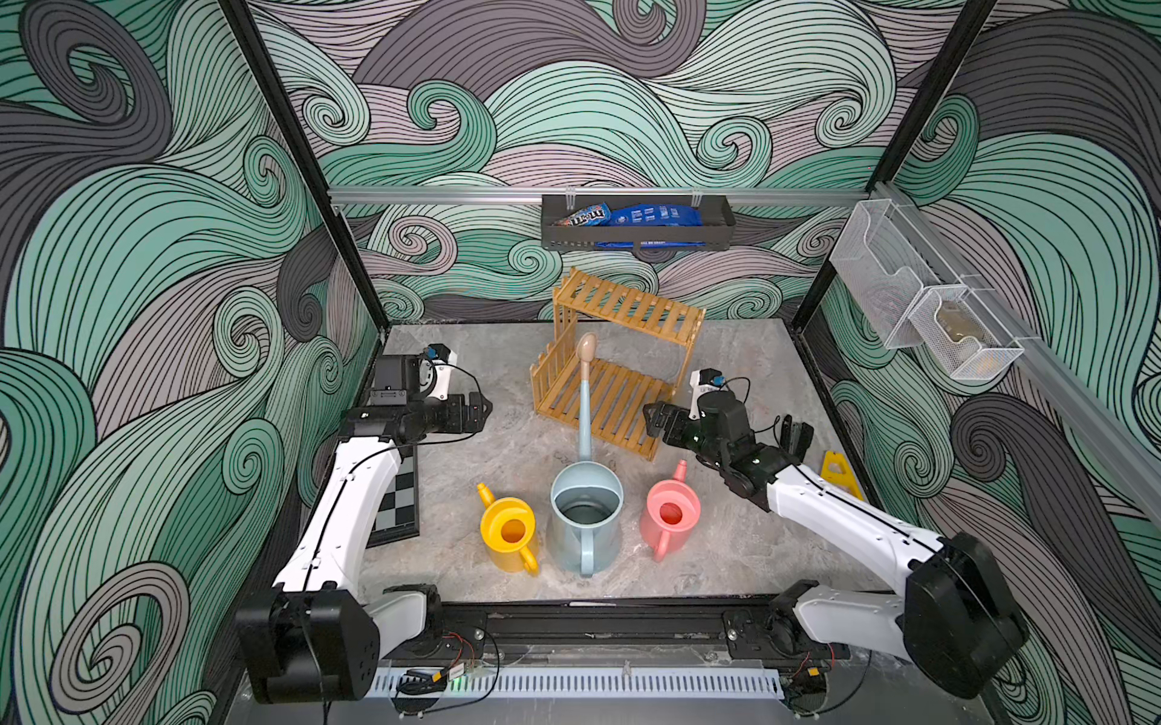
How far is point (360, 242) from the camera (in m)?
1.082
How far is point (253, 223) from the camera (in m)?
0.776
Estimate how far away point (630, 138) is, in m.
0.898
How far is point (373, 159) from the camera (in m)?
0.929
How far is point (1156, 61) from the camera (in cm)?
51.5
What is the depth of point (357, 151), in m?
0.912
